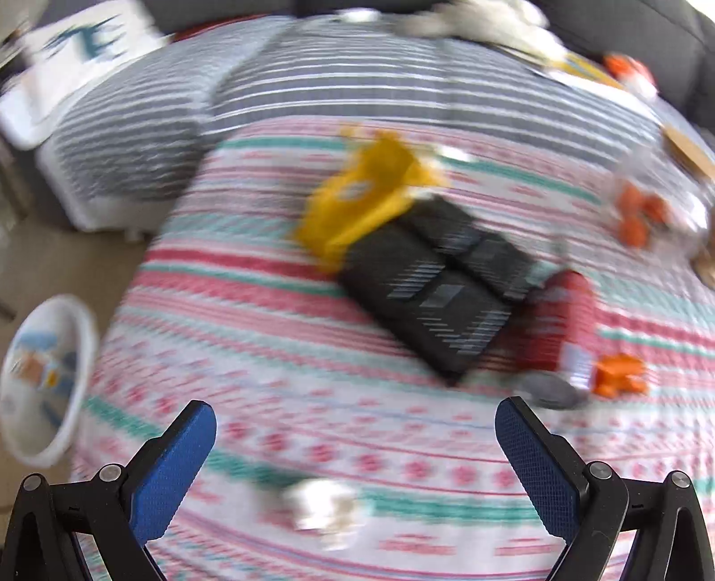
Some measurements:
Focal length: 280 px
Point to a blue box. Not in frame.
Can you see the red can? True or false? True.
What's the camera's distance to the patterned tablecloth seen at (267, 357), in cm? 21 centimeters.
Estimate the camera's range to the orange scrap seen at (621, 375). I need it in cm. 16 centimeters.
